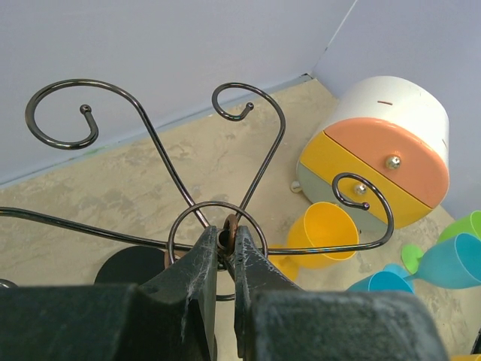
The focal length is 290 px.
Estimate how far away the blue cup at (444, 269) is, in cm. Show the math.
Physical size ≈ 7.9 cm
Edge pixels: (444, 241), (444, 287)
Size in pixels = 287 - 241 = 46 px
Distance = focal length * physical size / size in pixels = 290 * 7.9 / 46 = 49.8 cm
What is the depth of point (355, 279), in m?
0.561
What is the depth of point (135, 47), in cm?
42.7
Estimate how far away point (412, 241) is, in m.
0.667
